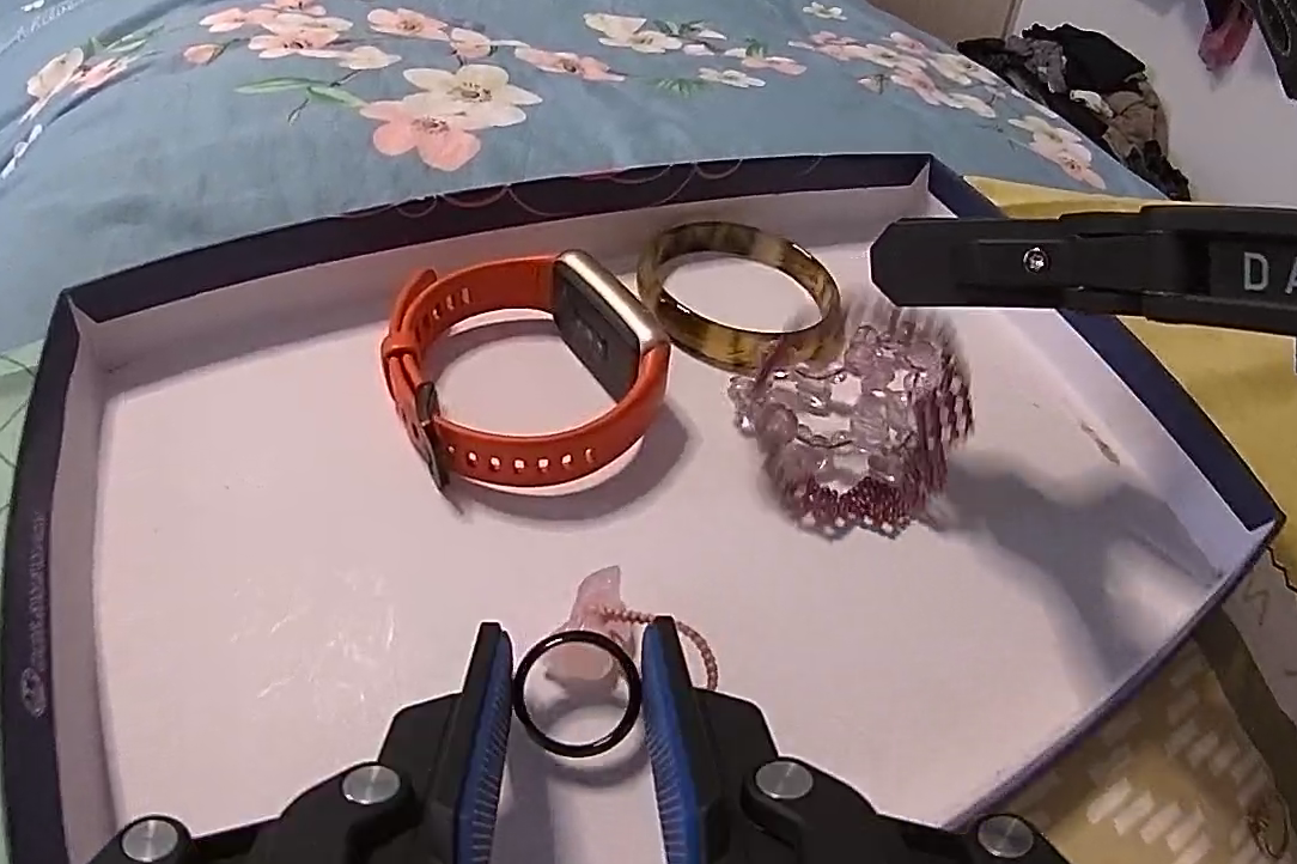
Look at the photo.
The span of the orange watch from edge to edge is 0.063 m.
